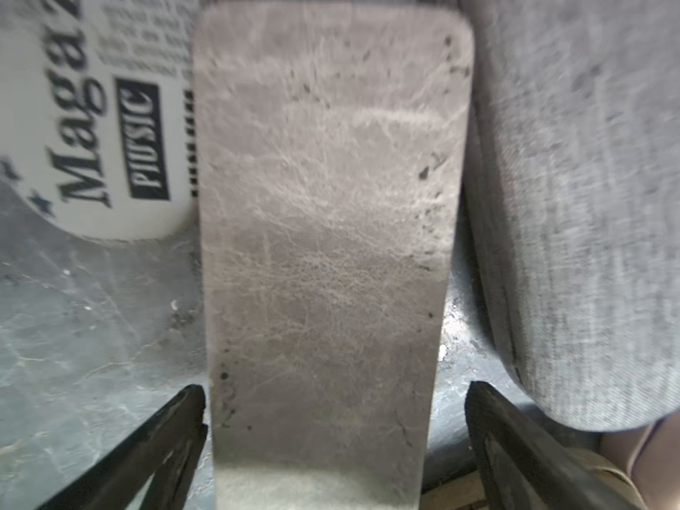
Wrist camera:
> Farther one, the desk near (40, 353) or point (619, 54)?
the desk near (40, 353)
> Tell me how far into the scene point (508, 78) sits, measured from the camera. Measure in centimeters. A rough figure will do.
about 7 centimeters
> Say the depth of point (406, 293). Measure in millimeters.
about 74 millimeters
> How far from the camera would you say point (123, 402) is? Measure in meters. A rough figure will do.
about 0.12 meters
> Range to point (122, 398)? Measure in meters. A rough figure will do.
about 0.12 meters
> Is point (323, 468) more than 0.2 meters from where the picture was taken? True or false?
false
